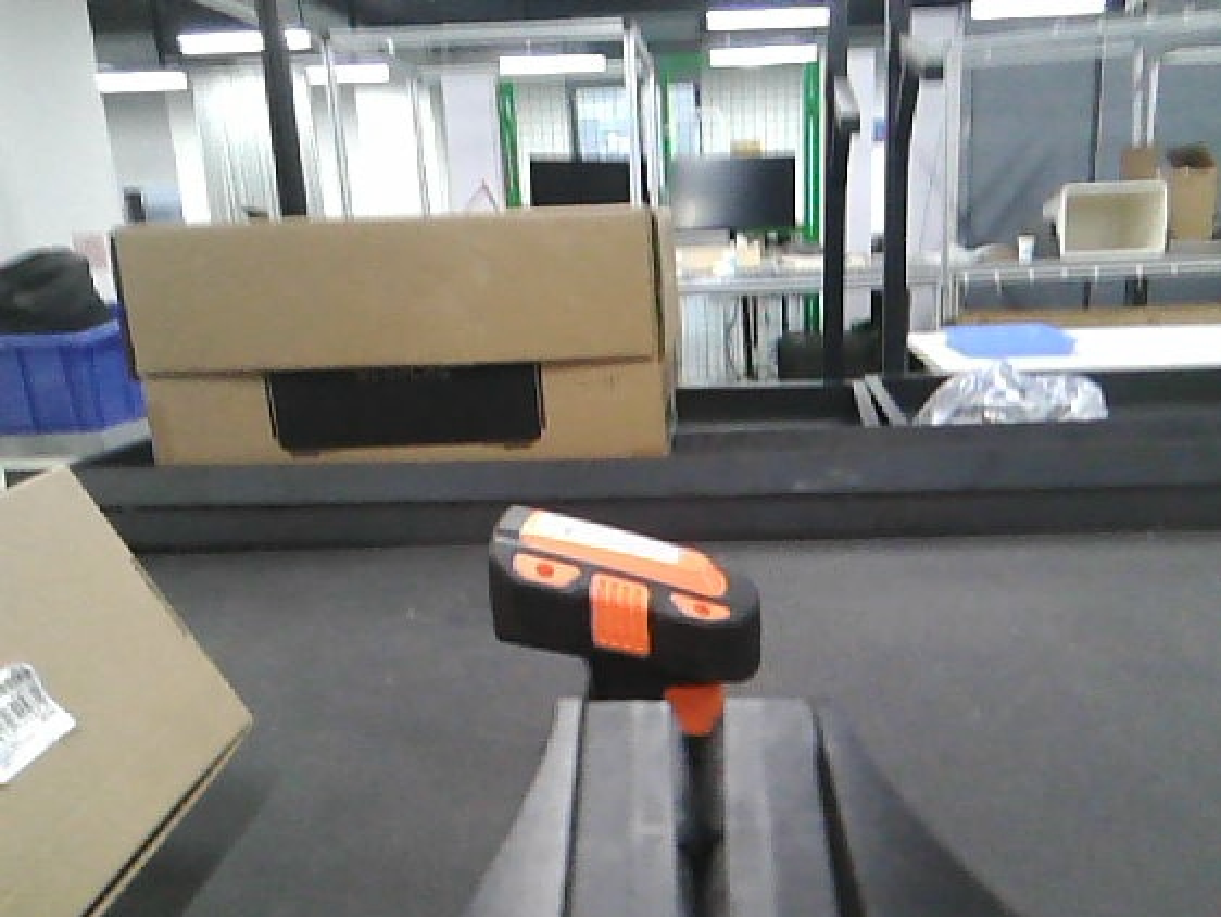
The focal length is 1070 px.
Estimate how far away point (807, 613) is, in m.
0.787
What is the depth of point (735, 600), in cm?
39.1
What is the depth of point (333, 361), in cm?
98.2
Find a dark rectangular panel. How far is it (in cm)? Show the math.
Pixel: (407, 407)
Endpoints: (270, 412), (540, 401)
Size in pixels = sqrt((540 - 270)**2 + (412 - 401)**2) = 270 px
Actual size ~ 25.0 cm
Depth = focal length * actual size / size in pixels = 1070 * 25.0 / 270 = 99.1 cm
